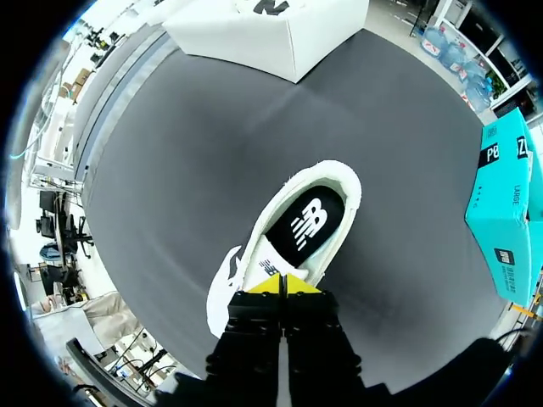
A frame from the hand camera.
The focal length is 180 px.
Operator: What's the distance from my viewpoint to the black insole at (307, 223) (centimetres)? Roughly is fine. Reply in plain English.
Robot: Along the camera's viewing axis, the black insole at (307, 223) is 20 centimetres out.
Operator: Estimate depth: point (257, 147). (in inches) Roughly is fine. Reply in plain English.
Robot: Relative to the camera, point (257, 147) sits at a depth of 10 inches.
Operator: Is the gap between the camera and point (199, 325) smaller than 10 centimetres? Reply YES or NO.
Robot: NO
